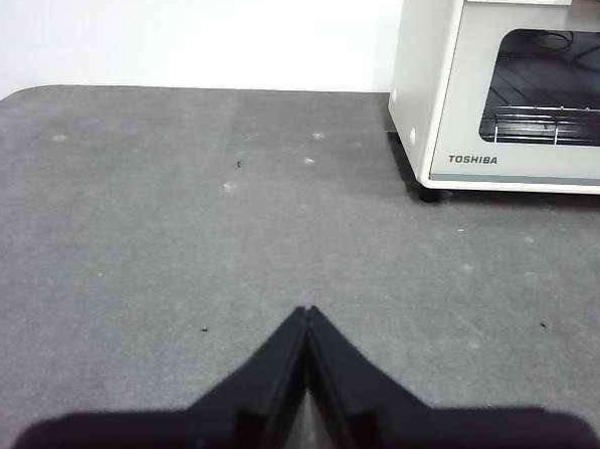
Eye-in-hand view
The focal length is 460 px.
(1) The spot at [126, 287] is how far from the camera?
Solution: Maybe 0.311 metres.
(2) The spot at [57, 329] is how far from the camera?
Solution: Maybe 0.277 metres.
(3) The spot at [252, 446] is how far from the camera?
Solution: Maybe 0.064 metres.
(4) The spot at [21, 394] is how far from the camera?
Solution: Maybe 0.239 metres.
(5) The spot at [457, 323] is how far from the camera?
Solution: Maybe 0.291 metres.
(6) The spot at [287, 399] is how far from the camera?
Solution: Maybe 0.091 metres.
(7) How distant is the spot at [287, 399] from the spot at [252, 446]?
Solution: I'd say 0.027 metres.
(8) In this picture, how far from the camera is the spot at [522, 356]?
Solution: The spot at [522, 356] sits about 0.270 metres away.
